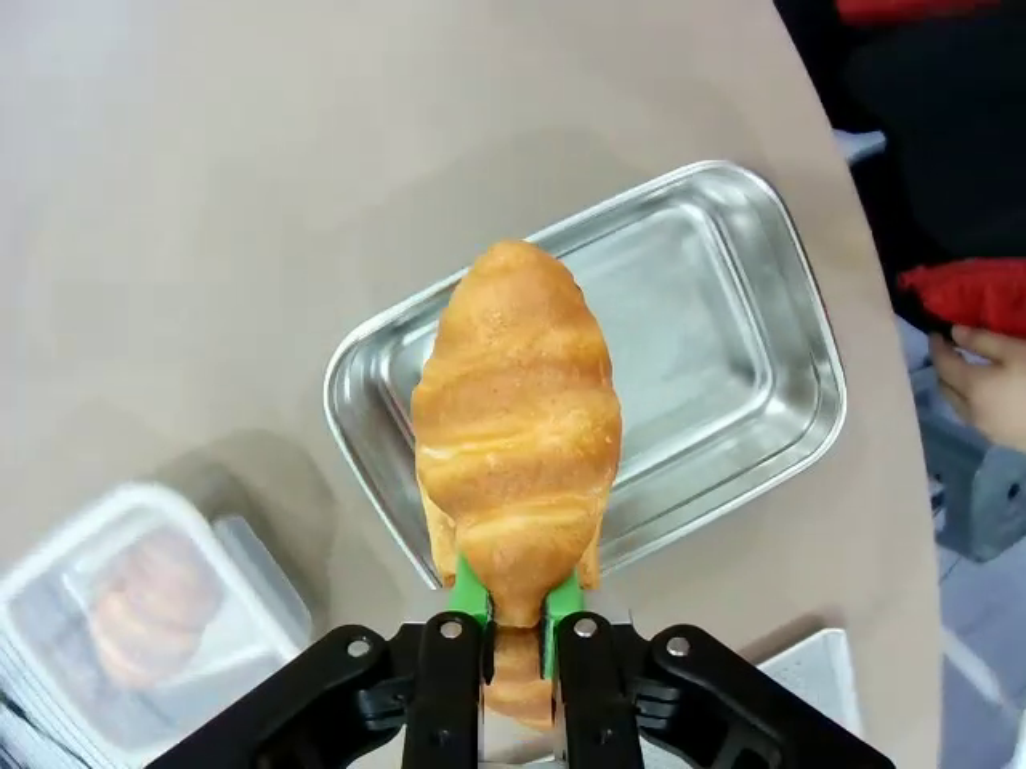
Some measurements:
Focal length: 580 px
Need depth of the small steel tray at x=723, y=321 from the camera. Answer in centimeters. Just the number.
24.7
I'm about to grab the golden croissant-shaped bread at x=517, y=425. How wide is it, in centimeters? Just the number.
4.1
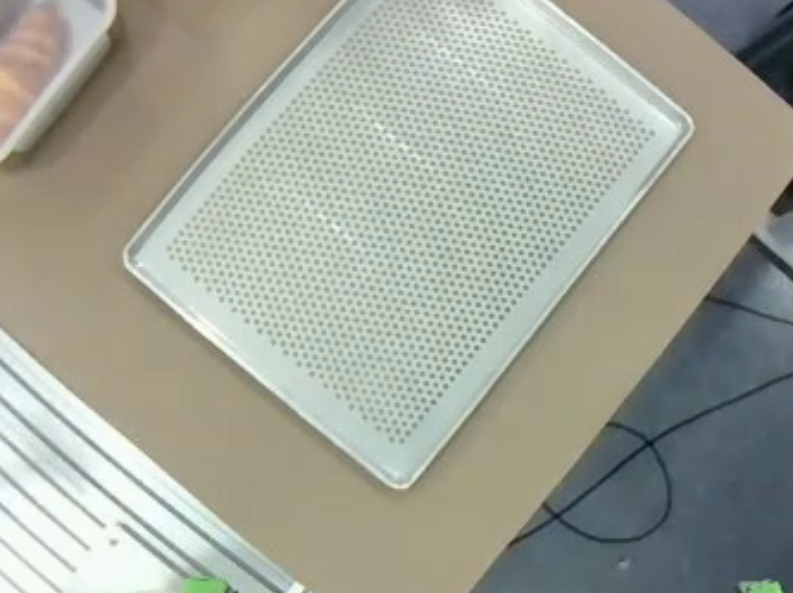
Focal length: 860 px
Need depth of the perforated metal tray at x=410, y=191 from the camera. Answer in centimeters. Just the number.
70.5
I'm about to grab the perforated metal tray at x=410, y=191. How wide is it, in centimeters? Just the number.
41.0
